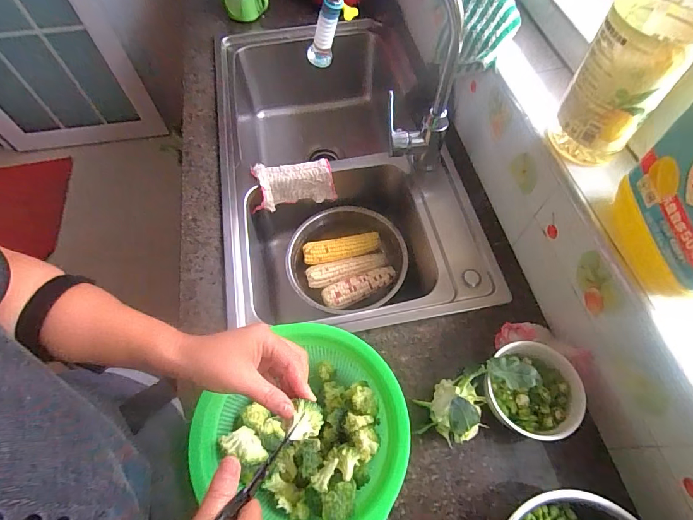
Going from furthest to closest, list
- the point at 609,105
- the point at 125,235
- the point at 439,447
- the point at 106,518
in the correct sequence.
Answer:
the point at 125,235
the point at 439,447
the point at 609,105
the point at 106,518

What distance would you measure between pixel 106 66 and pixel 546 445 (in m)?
1.945

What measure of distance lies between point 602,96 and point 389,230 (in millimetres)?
421

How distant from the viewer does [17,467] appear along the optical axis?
21.4 cm

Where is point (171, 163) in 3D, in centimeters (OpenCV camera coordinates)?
(-87.7, -48.5, 185.7)

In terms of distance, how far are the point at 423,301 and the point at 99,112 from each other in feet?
6.166

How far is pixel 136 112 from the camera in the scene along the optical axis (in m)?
1.742

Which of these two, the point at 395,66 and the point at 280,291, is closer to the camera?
the point at 280,291

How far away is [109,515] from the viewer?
0.867 feet

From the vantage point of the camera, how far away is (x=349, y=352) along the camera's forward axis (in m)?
0.448

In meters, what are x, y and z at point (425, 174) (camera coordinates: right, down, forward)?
(0.147, -0.159, 0.689)

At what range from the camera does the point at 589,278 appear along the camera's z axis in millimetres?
443

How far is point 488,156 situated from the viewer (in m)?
0.602

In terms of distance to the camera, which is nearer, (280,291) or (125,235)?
(280,291)

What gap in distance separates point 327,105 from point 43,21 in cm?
119.5

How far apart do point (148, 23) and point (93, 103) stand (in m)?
0.431

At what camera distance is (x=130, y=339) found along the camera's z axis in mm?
333

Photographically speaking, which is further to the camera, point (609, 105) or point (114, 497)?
point (609, 105)

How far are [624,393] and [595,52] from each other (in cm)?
37.3

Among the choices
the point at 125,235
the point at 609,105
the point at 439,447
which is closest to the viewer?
the point at 609,105

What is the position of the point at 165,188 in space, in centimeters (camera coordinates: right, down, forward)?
(-95.0, -37.6, 195.0)

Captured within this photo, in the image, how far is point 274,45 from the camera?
2.958ft

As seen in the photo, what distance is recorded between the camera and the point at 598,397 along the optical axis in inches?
18.13
